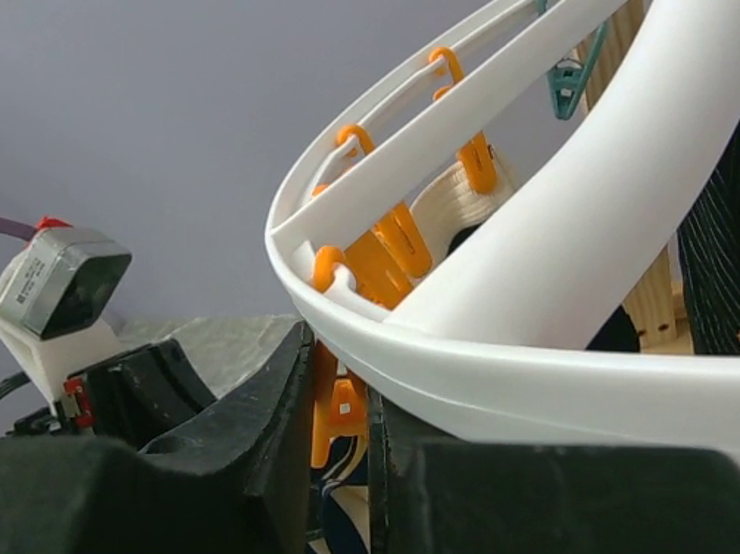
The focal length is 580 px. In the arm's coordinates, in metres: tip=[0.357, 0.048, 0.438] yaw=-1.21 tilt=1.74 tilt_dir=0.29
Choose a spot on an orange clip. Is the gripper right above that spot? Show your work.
Orange clip: at (325, 398)
Where the gripper would land: (342, 339)
Offset right in the image ~ -0.003 m
Offset up in the image ~ -0.019 m
Image right, in the arm's axes = (cos(yaw), sin(yaw)) = (cos(-1.21), sin(-1.21)) = (0.353, -0.936)
Image up, in the arm's axes = (-sin(yaw), cos(yaw)) = (0.936, 0.353)
Move = offset right * image right + offset up * image up = -0.003 * (0.353, -0.936) + (-0.019) * (0.936, 0.353) = (-0.019, -0.004) m
New position = tip + move = (0.357, 0.048) + (-0.019, -0.004) = (0.338, 0.044) m
Length of the move = sqrt((-0.019)**2 + (-0.004)**2) = 0.019 m
Lined up (within 0.02 m)? 0.019 < 0.02, so yes
